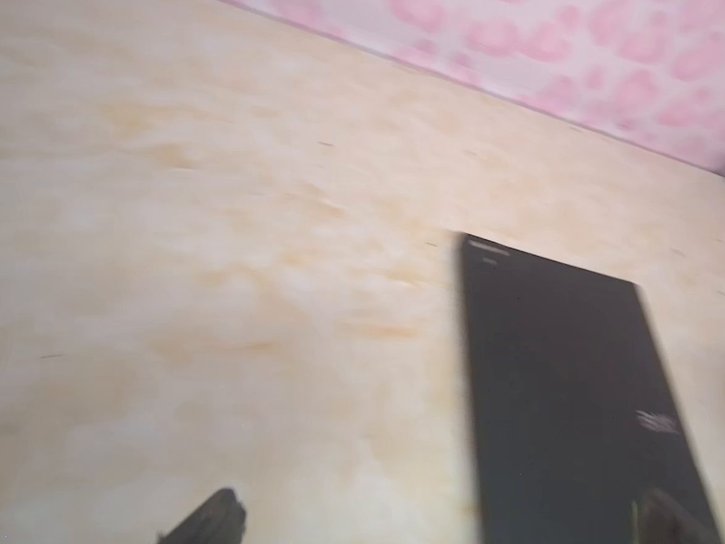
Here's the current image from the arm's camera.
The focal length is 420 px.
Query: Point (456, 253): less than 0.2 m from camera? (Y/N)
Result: N
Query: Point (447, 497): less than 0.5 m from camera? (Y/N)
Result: Y
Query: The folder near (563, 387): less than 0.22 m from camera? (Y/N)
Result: N
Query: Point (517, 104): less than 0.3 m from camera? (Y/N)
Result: N
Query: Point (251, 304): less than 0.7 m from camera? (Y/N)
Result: Y
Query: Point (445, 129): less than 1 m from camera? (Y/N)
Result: Y
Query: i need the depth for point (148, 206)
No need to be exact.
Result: 0.34 m
